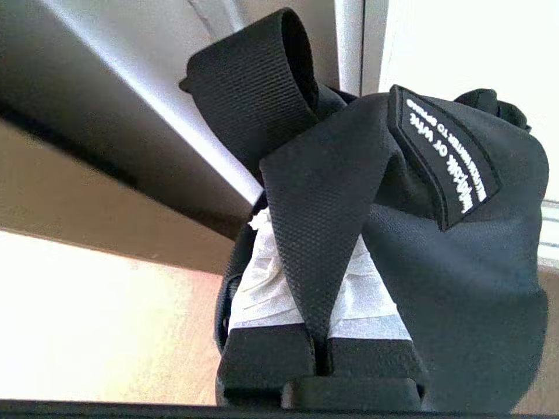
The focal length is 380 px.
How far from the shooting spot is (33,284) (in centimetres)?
77.6

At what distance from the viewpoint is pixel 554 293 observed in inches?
24.50

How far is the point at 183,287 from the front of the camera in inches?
28.46

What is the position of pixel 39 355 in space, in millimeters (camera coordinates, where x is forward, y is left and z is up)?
(736, 483, -294)

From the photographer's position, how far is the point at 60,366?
0.723m

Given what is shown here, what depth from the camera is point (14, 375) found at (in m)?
0.733

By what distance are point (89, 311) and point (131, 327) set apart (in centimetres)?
10.0

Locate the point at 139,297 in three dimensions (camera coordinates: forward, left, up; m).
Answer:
(0.732, 0.276, -0.173)

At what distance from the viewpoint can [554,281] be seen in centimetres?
62.4

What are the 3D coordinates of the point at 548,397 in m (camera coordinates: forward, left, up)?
(0.588, -0.419, -0.292)

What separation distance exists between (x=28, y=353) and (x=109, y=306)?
0.196 meters

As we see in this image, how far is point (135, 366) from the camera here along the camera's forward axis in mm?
700

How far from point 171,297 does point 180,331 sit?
67 millimetres

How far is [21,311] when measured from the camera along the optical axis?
0.764 metres

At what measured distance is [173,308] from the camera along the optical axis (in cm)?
71.5

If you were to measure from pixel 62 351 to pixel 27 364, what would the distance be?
0.264 feet

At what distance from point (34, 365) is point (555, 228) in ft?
3.173
